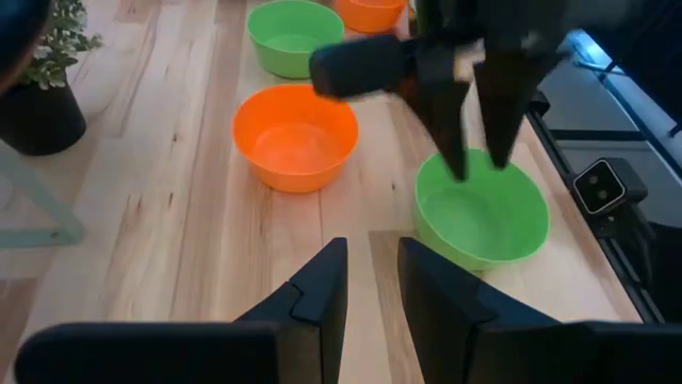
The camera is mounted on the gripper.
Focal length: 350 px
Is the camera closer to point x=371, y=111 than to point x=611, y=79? yes
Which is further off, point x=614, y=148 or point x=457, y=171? point x=614, y=148
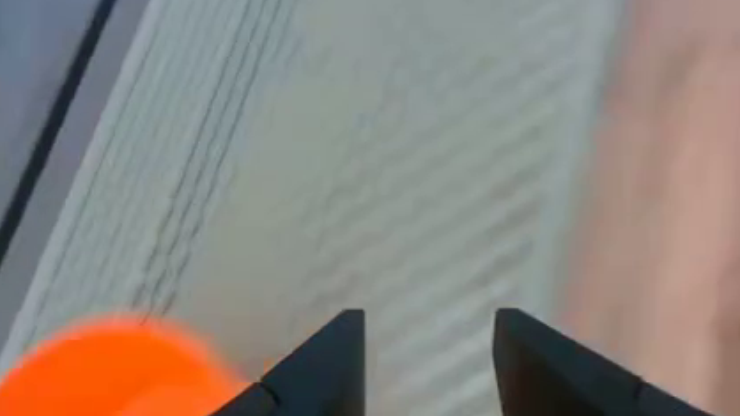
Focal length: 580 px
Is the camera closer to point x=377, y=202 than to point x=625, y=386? no
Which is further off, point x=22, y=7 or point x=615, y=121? point x=22, y=7
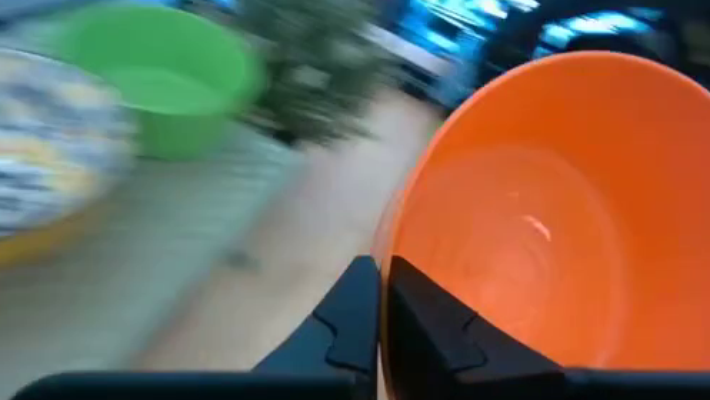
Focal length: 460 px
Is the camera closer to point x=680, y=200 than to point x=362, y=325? no
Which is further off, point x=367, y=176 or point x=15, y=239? point x=367, y=176
